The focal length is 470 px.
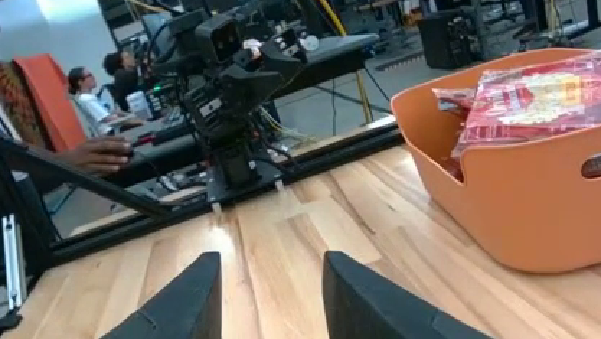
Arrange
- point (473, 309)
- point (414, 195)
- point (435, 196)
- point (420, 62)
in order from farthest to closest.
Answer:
point (420, 62) > point (414, 195) > point (435, 196) > point (473, 309)

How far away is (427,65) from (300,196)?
4.623 m

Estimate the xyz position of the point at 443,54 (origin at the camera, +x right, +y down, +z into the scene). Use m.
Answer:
(1.362, -1.118, 4.838)

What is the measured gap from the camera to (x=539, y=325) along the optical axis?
33.4 cm

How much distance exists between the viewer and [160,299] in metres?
0.075

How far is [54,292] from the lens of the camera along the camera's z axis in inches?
24.11

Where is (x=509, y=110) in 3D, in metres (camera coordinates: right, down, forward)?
(0.173, -0.049, 0.423)

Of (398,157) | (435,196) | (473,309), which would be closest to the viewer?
(473,309)

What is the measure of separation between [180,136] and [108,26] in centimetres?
449.2

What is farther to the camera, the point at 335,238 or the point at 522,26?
the point at 522,26

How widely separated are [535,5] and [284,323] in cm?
487.5

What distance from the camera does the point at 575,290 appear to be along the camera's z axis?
1.176 ft

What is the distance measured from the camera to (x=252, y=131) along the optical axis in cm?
75.4

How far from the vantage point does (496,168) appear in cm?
34.9

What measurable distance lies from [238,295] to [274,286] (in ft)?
0.130

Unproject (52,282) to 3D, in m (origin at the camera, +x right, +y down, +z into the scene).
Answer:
(-0.372, 0.169, 0.647)

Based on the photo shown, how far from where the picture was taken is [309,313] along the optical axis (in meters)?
0.414

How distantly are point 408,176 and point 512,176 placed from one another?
298mm

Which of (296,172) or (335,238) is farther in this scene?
(296,172)

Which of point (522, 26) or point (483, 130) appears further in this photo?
point (522, 26)

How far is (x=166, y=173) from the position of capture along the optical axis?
1.025m

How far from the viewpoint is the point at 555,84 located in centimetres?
43.9
